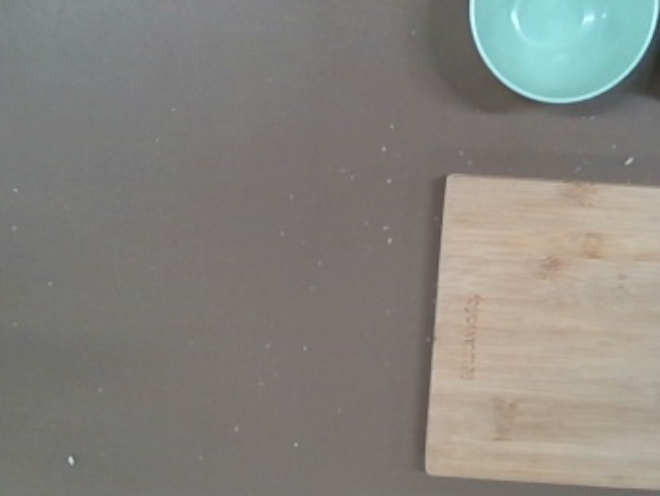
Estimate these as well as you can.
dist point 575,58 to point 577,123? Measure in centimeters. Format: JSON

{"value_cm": 5.1}

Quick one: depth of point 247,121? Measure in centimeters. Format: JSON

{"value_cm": 55.1}

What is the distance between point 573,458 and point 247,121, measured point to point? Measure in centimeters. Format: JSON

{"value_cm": 36.1}

